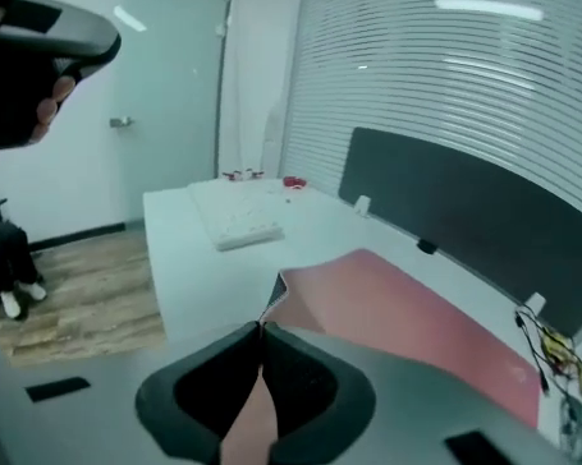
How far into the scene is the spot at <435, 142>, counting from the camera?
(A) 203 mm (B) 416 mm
(B)
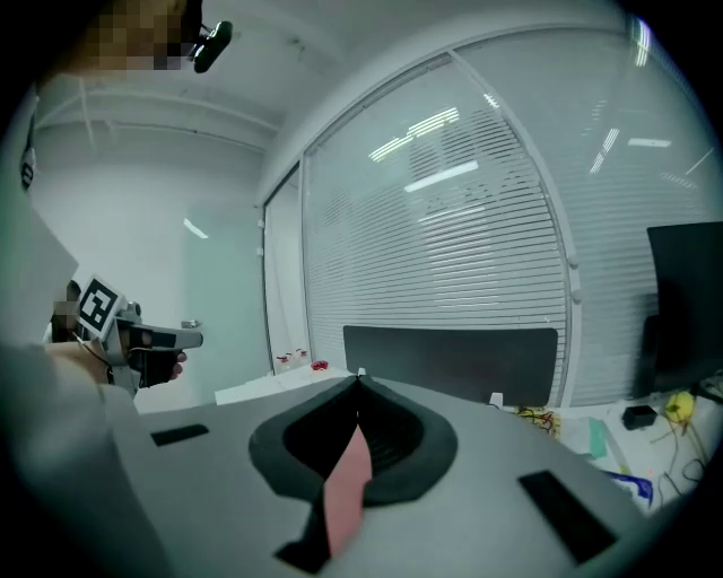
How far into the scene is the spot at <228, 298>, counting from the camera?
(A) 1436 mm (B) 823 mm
(A)
